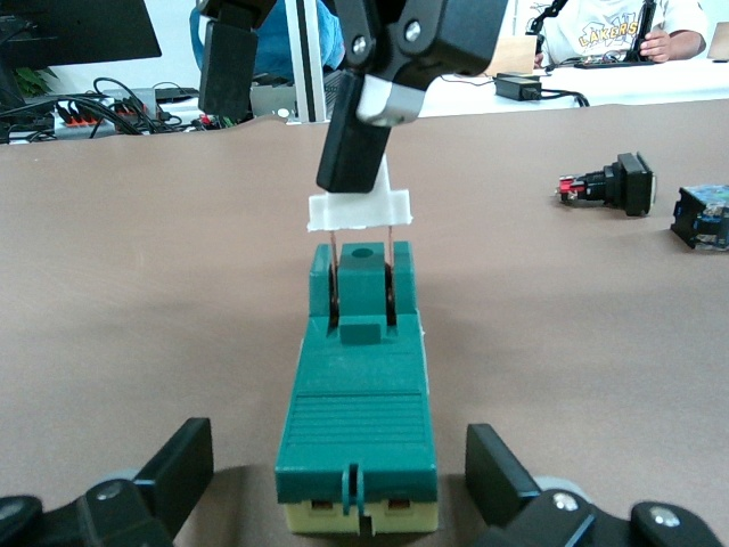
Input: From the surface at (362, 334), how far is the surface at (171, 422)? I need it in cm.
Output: Roughly 8.4 centimetres
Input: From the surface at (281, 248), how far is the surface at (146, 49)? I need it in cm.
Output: Roughly 87.6 centimetres
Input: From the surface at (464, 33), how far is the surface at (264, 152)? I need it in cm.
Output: Roughly 44.4 centimetres
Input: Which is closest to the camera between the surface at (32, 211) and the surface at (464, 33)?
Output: The surface at (464, 33)
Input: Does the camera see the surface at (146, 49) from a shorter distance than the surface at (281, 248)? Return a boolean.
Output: False
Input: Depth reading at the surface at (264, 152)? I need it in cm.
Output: Roughly 53.6 centimetres
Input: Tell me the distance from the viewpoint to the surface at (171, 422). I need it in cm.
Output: Roughly 17.0 centimetres
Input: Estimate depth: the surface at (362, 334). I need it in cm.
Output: Roughly 15.4 centimetres
